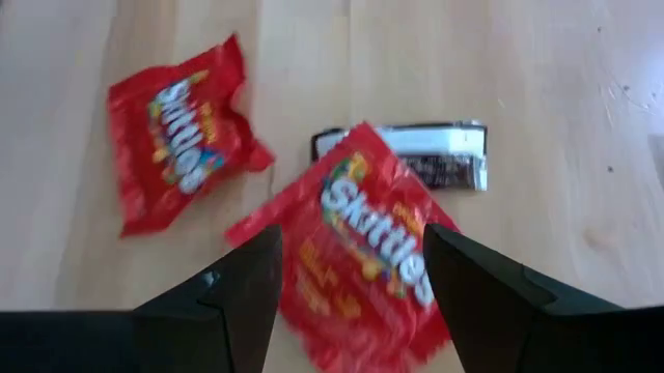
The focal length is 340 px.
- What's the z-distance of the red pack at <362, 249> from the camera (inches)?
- It's 5 in away.
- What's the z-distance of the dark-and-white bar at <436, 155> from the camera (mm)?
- Approximately 136 mm.
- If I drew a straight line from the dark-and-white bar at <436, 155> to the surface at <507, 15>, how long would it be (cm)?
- They're about 9 cm apart.
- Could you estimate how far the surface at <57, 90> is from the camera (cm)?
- Estimated at 16 cm.
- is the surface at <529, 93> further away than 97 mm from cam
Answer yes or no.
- yes
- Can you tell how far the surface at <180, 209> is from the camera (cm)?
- Looks like 13 cm.
